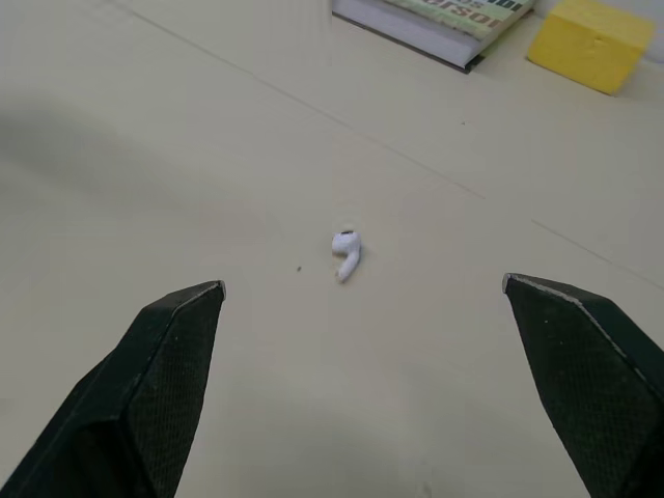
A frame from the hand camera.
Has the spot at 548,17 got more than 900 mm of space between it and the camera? no
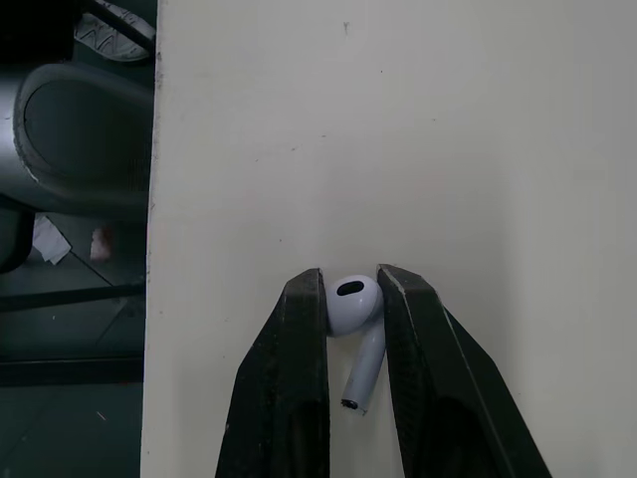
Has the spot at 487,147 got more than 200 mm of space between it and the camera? no
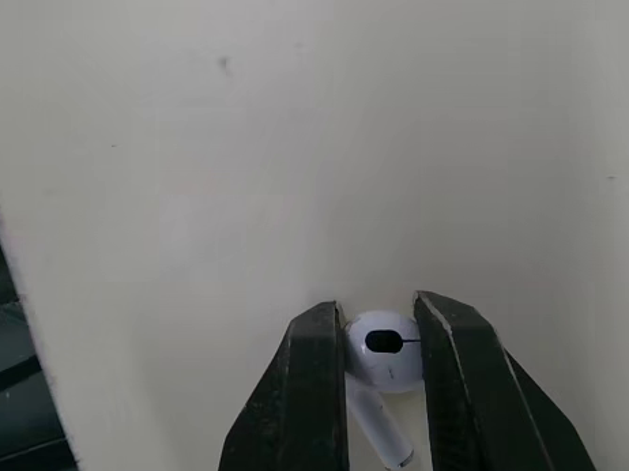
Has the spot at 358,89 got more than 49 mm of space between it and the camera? yes
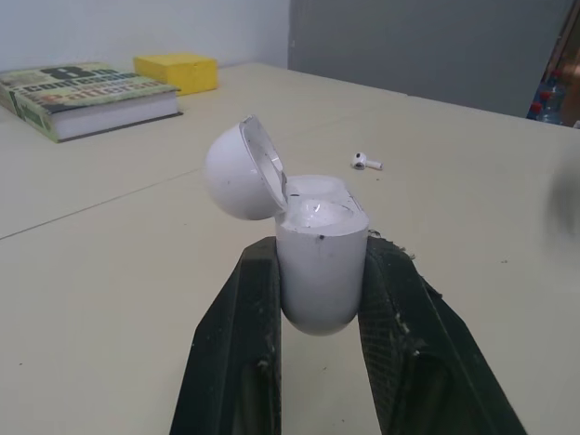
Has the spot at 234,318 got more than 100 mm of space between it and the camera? no
